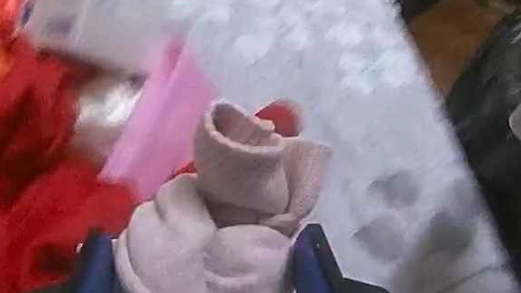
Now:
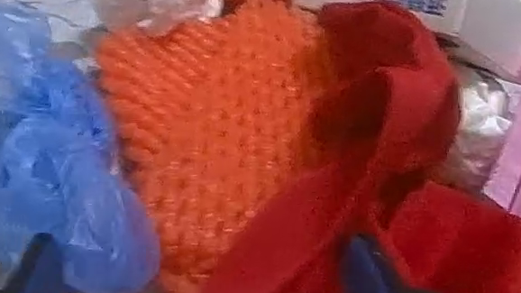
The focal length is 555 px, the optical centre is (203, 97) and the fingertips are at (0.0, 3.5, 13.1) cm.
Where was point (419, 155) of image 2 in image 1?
[16, 143]
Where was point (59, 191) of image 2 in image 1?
out of view
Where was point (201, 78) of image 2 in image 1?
out of view
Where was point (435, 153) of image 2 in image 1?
[36, 144]
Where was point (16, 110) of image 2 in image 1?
out of view
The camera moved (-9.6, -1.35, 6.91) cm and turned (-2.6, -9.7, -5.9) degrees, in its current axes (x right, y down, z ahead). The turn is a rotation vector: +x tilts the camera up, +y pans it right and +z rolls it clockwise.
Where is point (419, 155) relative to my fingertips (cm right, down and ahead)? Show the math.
In image 1: (16, 143)
Lens distortion: too large to triangulate
Depth by eye ≈ 14.4 cm
Right of the camera ≈ 6.0 cm
Down from the camera ≈ 1.6 cm
From the fingertips = (right, down, depth) - fingertips = (6.0, 1.6, 14.4) - (0.0, 3.5, 13.1) = (6.0, -1.9, 1.3) cm
Is that point where the fingertips would close? no
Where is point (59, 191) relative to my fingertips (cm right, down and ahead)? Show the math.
In image 1: out of view, so can't triangulate
Depth by eye ≈ 12.9 cm
Right of the camera ≈ -3.5 cm
Down from the camera ≈ 2.3 cm
From the fingertips = (right, down, depth) - fingertips = (-3.5, 2.3, 12.9) - (0.0, 3.5, 13.1) = (-3.5, -1.2, -0.2) cm
Is that point where the fingertips would close? maybe
